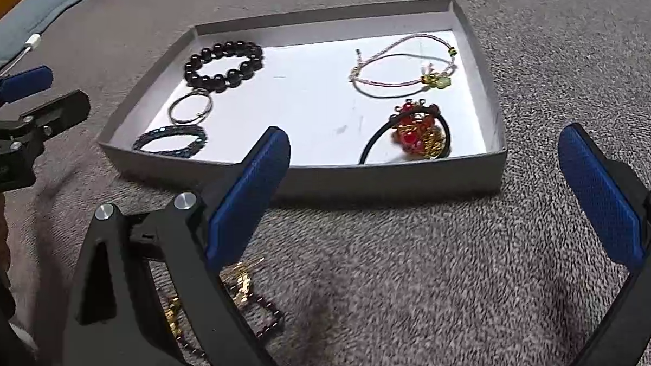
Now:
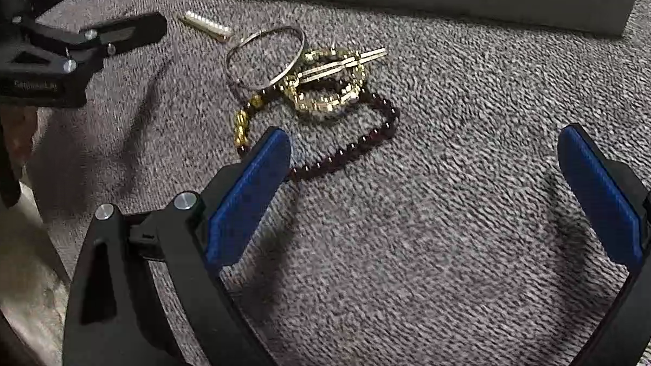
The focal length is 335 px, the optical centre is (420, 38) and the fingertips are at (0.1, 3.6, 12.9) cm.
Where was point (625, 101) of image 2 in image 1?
[494, 276]
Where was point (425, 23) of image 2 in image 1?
[295, 216]
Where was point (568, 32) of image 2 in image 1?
[437, 202]
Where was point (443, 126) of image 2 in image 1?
[321, 320]
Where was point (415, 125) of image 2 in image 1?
[297, 321]
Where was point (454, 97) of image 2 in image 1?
[325, 296]
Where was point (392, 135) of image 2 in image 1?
[282, 328]
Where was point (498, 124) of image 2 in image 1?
[368, 315]
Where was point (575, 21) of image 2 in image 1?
[444, 189]
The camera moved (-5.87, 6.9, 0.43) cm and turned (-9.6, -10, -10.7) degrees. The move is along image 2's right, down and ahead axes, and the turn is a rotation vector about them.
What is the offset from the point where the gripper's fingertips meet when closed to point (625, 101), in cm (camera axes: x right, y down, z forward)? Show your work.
Match in image 1: (494, 276)
Lens distortion: too large to triangulate
Depth by eye ≈ 13.8 cm
Right of the camera ≈ 9.9 cm
Down from the camera ≈ 3.1 cm
From the fingertips = (right, down, depth) - fingertips = (9.9, 3.1, 13.8) - (0.1, 3.6, 12.9) = (9.8, -0.5, 0.9) cm
Is that point where the fingertips would close? no
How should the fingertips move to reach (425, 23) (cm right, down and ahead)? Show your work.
Match in image 1: (295, 216)
Lens distortion: too large to triangulate
Depth by eye ≈ 18.3 cm
Right of the camera = (x - centre x) × depth / focal length = (425 - 420) × 18.3 / 335 = 0.3 cm
Down from the camera = (y - centre y) × depth / focal length = (23 - 38) × 18.3 / 335 = -0.8 cm
From the fingertips = (right, down, depth) - fingertips = (0.3, -0.8, 18.3) - (0.1, 3.6, 12.9) = (0.2, -4.4, 5.4) cm
Is that point where the fingertips would close? no
